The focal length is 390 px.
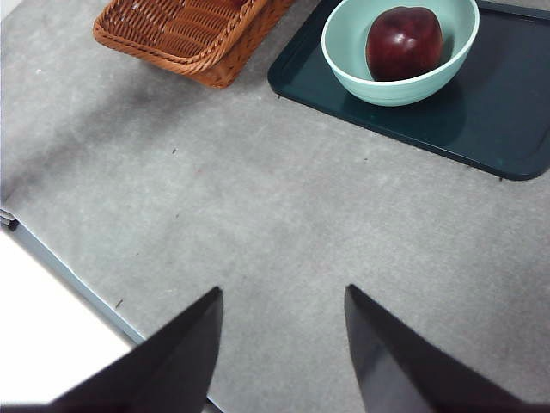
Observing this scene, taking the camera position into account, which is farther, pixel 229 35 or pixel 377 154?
pixel 229 35

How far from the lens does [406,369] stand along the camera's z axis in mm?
76

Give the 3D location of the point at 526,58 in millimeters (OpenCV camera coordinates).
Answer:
(206, -123, 327)

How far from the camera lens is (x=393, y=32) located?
0.307 meters

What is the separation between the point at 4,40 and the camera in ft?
2.033

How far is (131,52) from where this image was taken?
40.1cm

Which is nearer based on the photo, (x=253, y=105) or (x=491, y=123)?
(x=491, y=123)

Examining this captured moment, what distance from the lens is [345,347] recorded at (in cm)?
27.4

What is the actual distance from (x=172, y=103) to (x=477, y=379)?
42.5cm

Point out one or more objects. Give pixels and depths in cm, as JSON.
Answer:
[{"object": "pale green bowl", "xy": [379, 89], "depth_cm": 29.7}, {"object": "dark tray", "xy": [499, 112], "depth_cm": 31.3}, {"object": "dark maroon plum", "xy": [404, 40], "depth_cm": 30.3}, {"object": "wicker basket", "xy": [185, 39], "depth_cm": 46.3}]

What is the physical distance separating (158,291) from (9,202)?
0.242m

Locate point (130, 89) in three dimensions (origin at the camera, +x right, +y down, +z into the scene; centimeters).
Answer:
(-18.3, -14.1, 47.0)

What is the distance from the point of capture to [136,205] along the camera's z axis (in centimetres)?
38.8

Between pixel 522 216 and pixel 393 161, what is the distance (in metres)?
0.102

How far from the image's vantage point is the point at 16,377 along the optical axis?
1.110 feet

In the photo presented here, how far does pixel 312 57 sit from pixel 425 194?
0.193 meters

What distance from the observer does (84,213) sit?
403 millimetres

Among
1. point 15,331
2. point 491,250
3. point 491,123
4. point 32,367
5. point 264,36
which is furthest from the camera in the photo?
point 264,36
